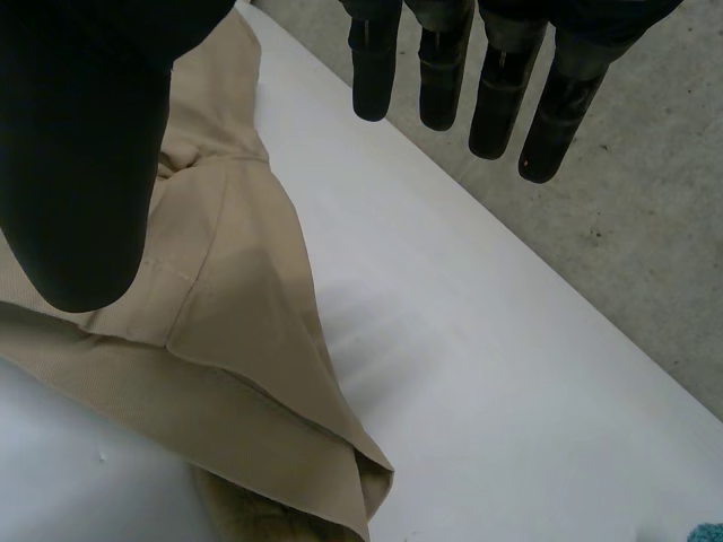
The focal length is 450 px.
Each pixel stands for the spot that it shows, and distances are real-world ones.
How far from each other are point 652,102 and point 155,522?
2.171ft

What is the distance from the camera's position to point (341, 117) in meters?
0.639

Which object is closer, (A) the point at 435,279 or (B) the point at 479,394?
(B) the point at 479,394

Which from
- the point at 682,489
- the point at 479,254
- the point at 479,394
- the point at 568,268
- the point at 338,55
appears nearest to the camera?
the point at 479,394

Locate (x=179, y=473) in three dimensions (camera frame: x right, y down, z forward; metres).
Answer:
(-0.074, 0.085, 0.182)

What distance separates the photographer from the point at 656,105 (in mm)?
549

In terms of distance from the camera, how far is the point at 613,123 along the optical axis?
57.9cm

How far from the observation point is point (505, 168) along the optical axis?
0.671 meters

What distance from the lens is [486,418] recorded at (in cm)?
31.3

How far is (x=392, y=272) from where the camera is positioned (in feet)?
1.277

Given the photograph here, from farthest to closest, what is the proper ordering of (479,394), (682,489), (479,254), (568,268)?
(568,268) → (479,254) → (682,489) → (479,394)

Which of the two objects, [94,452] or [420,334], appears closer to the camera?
[94,452]

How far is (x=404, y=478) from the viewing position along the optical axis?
0.788ft

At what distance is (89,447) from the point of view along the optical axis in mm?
173

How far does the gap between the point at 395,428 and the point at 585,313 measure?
42.9 centimetres

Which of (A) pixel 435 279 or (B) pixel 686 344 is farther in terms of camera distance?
(B) pixel 686 344

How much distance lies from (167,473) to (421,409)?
6.23 inches

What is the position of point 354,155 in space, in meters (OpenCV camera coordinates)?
(-0.004, -0.139, 0.553)

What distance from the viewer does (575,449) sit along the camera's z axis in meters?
0.344

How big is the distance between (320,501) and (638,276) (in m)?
0.579

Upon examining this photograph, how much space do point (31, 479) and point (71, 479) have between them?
12 millimetres

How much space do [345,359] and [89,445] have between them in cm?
14.6

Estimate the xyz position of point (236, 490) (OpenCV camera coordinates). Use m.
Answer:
(-0.050, 0.092, 0.182)
